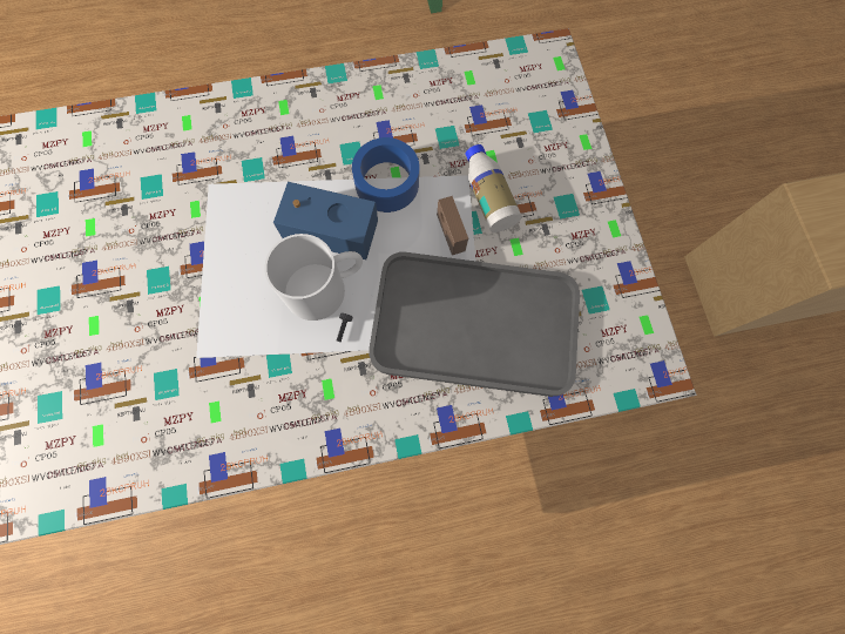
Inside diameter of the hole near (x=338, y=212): 3.1 cm
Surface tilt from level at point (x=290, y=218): 1 degree
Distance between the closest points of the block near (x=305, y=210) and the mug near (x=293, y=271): 1.8 cm
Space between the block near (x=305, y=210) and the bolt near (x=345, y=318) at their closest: 9.4 cm
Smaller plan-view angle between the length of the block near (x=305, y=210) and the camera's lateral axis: 14 degrees
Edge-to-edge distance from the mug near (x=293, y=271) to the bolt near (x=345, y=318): 1.1 cm
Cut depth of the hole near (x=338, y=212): 0.6 cm
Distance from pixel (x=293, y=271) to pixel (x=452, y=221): 24.8 cm
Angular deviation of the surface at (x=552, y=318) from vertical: 90 degrees
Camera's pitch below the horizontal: 74 degrees
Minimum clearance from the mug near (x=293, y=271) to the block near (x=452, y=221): 13.4 cm
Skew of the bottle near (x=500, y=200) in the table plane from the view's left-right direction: 70 degrees
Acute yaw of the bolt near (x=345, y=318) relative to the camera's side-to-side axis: 75 degrees
